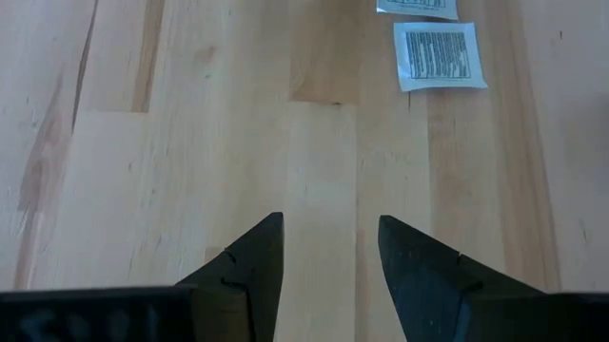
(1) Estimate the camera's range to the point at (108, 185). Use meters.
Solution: 0.181 m
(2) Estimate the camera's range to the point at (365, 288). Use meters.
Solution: 0.177 m
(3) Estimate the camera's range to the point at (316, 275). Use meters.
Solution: 0.177 m
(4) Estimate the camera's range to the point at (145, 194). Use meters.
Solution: 0.181 m
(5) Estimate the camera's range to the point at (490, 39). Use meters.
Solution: 0.211 m
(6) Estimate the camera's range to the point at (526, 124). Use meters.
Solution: 0.200 m
